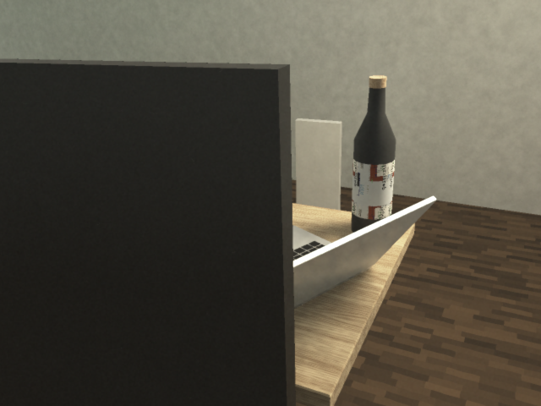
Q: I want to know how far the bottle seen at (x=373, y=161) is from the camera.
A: 95.3 centimeters
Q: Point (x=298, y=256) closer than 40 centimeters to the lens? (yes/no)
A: no
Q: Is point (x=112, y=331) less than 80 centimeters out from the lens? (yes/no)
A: yes
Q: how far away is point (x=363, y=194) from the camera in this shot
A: 98.4 centimeters
